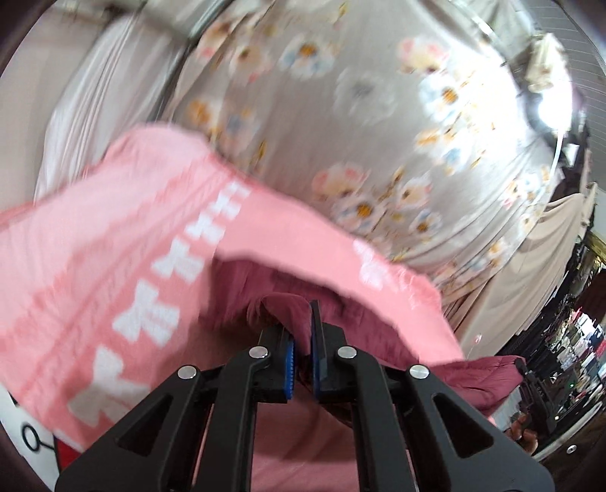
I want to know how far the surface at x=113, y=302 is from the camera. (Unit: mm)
256
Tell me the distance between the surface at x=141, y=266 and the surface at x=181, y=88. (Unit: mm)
583
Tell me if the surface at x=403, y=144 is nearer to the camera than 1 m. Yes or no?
Yes
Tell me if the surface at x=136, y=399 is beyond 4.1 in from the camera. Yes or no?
Yes
